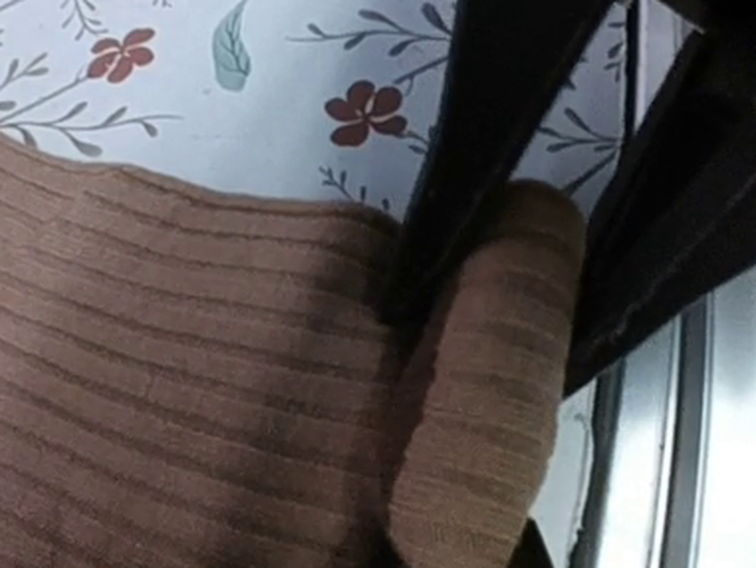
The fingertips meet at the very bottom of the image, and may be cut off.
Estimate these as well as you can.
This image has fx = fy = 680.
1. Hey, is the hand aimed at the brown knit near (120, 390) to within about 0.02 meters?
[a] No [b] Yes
a
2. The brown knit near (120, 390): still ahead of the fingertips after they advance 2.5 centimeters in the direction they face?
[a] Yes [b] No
b
